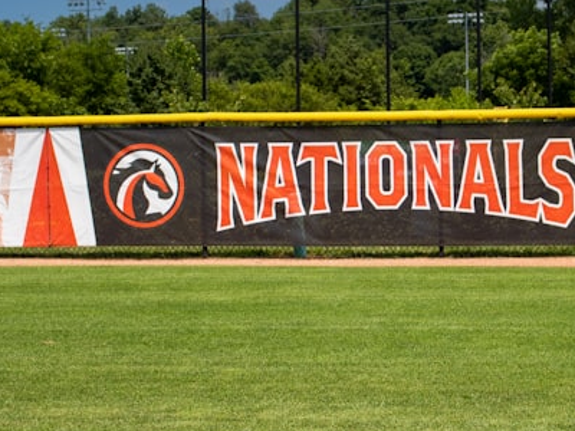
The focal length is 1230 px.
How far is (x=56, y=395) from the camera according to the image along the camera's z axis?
7.79m

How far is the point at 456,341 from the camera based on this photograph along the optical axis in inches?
371

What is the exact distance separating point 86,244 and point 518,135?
6266mm

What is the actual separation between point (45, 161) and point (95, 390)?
10434 millimetres

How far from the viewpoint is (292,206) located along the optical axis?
17.2 meters

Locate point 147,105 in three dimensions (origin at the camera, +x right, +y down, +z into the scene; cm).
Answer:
(-753, -597, 6750)

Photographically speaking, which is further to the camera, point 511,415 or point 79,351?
point 79,351

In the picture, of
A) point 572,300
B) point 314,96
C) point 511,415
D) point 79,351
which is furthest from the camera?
point 314,96

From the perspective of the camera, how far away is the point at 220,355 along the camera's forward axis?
908 cm

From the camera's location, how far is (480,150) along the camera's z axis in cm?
1665

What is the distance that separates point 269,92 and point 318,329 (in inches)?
1855

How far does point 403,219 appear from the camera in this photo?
16882 millimetres

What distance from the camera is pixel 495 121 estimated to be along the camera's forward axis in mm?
16621

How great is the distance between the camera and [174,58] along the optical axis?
76.3 m

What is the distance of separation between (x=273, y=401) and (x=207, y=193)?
10.2 metres

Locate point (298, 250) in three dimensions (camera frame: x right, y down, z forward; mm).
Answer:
(157, 488, 17131)

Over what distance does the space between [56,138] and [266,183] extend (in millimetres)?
3138

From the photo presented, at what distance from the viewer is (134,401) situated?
7.55 m

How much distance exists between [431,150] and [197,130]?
335cm

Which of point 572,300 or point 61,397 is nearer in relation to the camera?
point 61,397

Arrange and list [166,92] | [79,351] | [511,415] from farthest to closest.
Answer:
[166,92], [79,351], [511,415]

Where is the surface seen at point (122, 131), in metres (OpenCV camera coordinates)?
(-2.33, -1.20, 17.80)

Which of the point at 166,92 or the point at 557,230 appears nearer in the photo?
the point at 557,230
